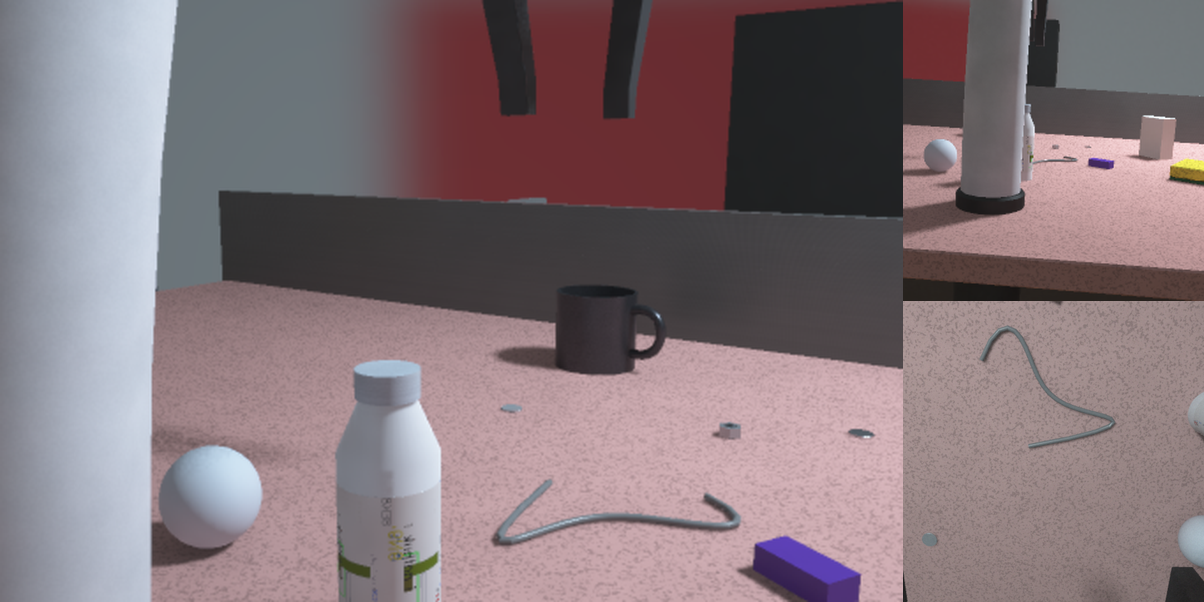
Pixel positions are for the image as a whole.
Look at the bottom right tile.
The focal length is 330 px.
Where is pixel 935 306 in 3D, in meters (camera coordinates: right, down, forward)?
(-0.114, -0.141, 0.313)

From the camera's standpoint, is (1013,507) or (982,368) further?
(1013,507)

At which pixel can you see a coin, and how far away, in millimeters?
[929, 539], 392 millimeters

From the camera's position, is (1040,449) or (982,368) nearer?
(982,368)

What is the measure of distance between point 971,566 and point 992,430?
0.592 feet

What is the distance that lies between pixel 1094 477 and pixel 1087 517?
0.052 metres

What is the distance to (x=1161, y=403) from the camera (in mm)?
348

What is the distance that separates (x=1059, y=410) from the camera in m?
0.348

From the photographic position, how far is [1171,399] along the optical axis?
347 mm

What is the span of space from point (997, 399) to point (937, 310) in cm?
10.2

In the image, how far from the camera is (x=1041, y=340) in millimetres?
325

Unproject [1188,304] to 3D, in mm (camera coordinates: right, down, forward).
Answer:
(129, -141, 318)

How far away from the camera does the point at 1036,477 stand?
37.1cm

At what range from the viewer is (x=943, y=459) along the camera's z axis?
0.362m

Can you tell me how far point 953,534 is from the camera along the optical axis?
1.287 feet

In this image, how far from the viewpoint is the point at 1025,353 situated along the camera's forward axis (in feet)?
1.079

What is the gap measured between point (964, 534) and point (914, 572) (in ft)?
0.286
